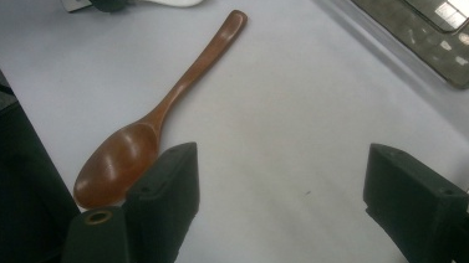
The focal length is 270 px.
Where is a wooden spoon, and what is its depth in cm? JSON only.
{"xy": [125, 156], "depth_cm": 17.6}
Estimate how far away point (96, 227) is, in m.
0.06
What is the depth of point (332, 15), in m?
0.22
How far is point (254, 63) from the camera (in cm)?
21.2
